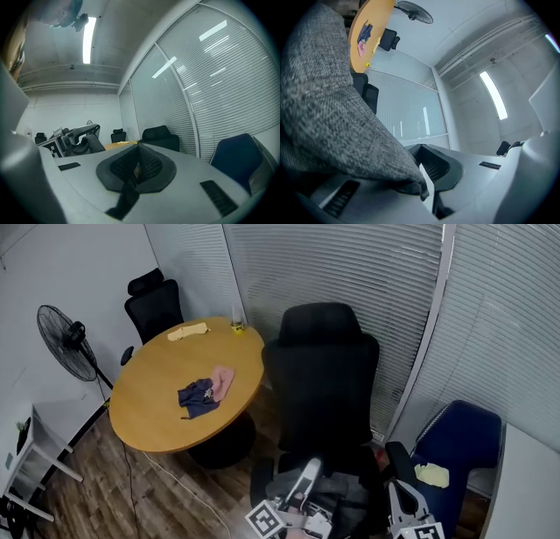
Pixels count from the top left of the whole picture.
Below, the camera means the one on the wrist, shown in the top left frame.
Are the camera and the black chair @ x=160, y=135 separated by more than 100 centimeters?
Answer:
no
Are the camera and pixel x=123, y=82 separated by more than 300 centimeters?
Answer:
no
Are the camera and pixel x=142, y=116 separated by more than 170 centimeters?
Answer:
no
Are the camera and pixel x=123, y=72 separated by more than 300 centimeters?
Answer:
no
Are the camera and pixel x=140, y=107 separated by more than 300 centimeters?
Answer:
no
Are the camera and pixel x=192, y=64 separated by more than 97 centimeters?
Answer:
no
